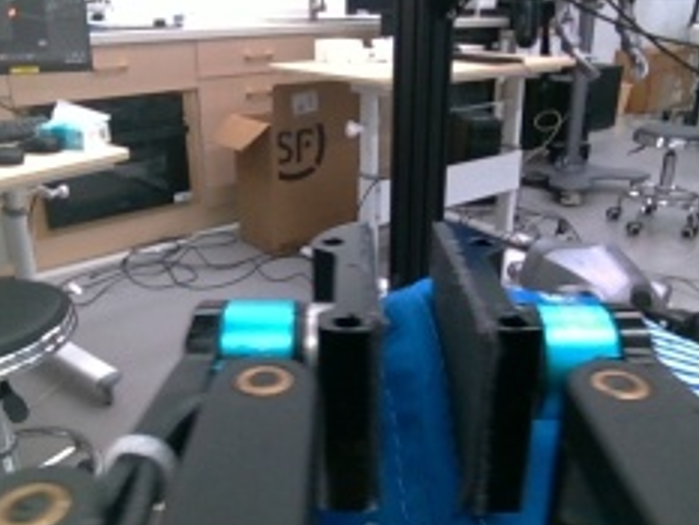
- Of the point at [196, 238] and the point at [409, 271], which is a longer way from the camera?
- the point at [196, 238]
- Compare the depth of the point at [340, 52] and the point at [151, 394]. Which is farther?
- the point at [340, 52]
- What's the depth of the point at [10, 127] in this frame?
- 1.56 meters
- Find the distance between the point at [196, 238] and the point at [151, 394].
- 1.15 meters
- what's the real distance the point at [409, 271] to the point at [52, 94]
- 1.63 meters
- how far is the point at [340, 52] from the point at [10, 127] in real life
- 1.14 meters
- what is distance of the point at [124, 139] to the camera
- 2.51 meters
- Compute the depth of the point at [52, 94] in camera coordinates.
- 2.27 meters
